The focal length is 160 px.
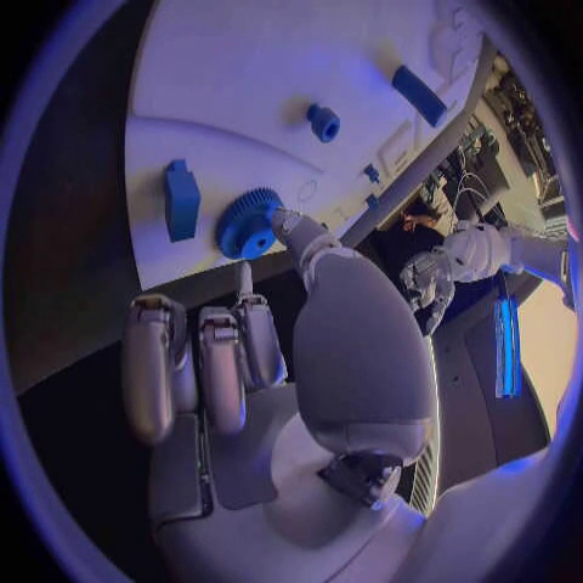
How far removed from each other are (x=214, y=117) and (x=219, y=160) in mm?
22

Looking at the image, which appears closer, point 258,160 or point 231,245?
point 258,160

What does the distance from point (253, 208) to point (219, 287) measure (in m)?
0.134

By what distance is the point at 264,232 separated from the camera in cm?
11.8

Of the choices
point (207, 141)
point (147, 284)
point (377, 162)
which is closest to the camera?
point (207, 141)

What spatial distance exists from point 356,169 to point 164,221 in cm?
19.2

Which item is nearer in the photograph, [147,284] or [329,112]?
[329,112]

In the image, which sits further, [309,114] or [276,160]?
[276,160]

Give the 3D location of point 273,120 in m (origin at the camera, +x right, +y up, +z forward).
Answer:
(-0.006, 0.068, 0.066)

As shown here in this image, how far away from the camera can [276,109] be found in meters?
0.061

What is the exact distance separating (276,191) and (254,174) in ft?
0.098

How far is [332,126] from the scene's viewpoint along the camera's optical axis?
6.7cm

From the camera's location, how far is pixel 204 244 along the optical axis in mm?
120

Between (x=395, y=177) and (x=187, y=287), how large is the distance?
38.2 centimetres

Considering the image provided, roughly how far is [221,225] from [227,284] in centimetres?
12.6

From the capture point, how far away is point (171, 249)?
10.0 centimetres

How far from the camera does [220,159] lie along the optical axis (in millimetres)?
71

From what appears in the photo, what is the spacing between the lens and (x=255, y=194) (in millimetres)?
105

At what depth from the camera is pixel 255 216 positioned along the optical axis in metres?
0.112

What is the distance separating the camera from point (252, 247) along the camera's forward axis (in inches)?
4.90

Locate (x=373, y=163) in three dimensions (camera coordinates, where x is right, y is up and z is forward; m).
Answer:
(0.113, 0.132, 0.172)

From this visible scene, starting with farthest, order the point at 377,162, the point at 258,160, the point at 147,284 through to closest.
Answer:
the point at 377,162, the point at 147,284, the point at 258,160

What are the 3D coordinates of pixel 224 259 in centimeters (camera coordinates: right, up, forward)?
(-6.1, 2.5, 15.4)
